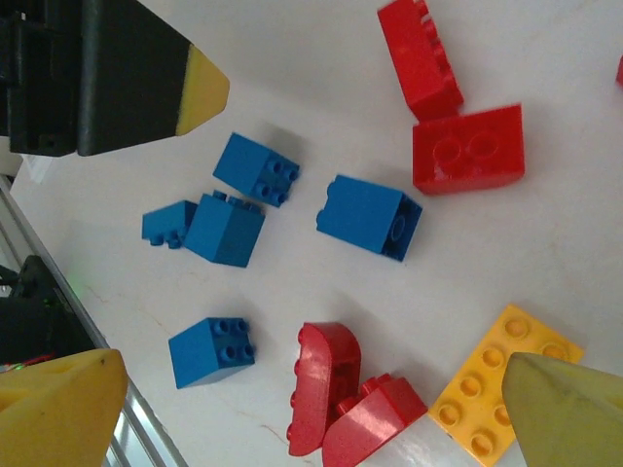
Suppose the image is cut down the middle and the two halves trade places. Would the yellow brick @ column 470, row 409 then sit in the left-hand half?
yes

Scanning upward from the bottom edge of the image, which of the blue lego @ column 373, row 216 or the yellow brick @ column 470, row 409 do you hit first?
the yellow brick

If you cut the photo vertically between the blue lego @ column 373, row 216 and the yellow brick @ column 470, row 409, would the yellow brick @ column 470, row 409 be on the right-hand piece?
yes

